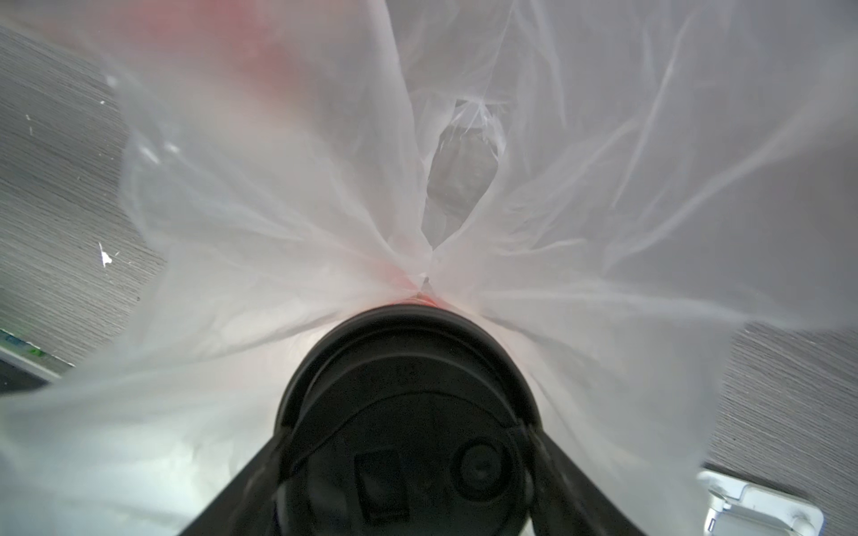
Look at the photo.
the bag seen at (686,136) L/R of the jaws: right
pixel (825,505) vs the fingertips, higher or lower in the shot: lower
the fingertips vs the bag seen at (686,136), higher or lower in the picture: lower
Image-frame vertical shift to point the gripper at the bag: up
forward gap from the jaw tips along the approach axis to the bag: 21.0 cm
